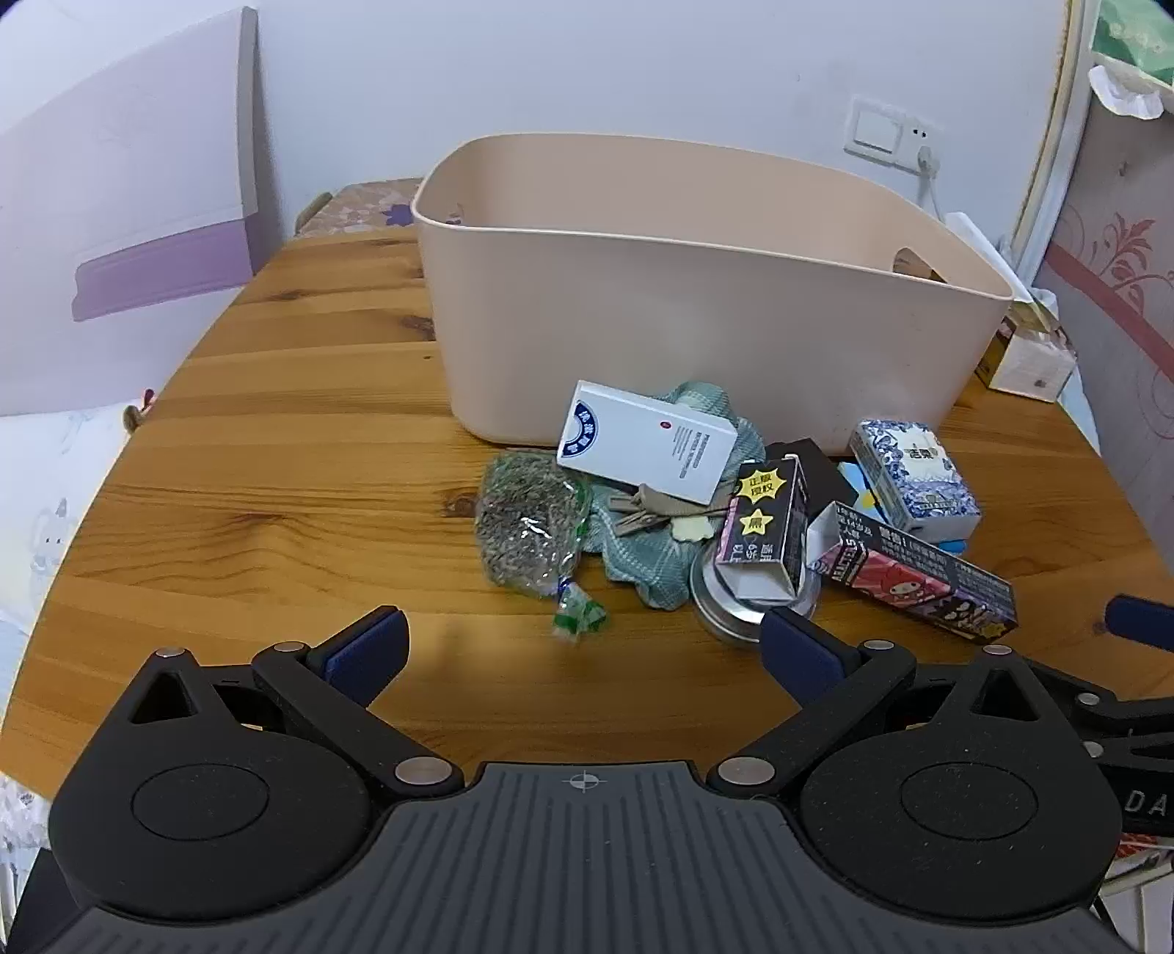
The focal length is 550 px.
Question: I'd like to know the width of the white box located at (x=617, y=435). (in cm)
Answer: 3.2

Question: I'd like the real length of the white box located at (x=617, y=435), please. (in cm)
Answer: 6.0

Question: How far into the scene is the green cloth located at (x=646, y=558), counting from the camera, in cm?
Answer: 19.9

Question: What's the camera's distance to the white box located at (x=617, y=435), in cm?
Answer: 18.9

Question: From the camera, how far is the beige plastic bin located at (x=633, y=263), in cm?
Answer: 18.1

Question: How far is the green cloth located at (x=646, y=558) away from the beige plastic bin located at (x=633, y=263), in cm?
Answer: 10.6

